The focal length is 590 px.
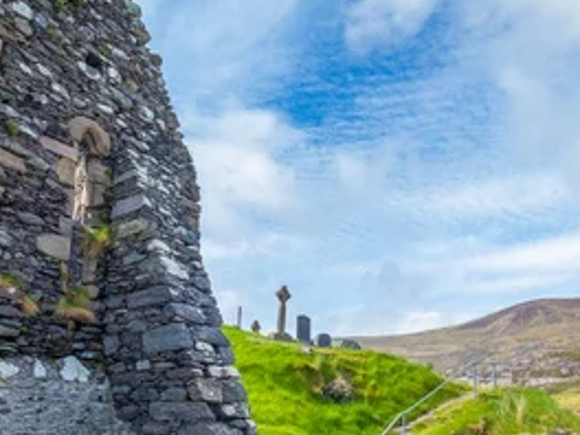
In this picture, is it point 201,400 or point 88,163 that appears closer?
point 201,400

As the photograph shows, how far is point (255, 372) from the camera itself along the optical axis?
932 inches

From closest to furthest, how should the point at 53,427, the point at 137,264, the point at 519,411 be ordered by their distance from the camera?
the point at 53,427 → the point at 137,264 → the point at 519,411

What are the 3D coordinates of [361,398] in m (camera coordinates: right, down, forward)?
(3.04, 7.87, 24.64)

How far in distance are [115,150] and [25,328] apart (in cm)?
370

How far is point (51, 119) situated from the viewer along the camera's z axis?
9.32 metres

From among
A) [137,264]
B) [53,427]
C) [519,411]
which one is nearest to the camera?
[53,427]

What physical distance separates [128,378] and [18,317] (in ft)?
6.42

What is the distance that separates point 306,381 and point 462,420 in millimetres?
6580

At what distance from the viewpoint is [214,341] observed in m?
9.18

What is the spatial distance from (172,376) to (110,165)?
399 cm

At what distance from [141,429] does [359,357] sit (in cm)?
2051

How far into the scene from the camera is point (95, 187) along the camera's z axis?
1010 cm

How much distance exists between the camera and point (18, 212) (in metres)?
8.48

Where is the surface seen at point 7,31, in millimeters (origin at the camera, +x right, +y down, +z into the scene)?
(-4171, -2679, 8857)

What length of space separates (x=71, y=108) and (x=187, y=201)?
2671 mm

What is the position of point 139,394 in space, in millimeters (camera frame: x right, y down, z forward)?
(-2358, 2784, 8817)

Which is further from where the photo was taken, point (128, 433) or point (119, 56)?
point (119, 56)

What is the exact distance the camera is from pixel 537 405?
71.6 feet

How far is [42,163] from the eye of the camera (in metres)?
8.95

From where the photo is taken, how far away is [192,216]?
11312mm

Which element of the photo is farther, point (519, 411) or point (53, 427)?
point (519, 411)

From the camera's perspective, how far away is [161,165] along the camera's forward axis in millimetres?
11033
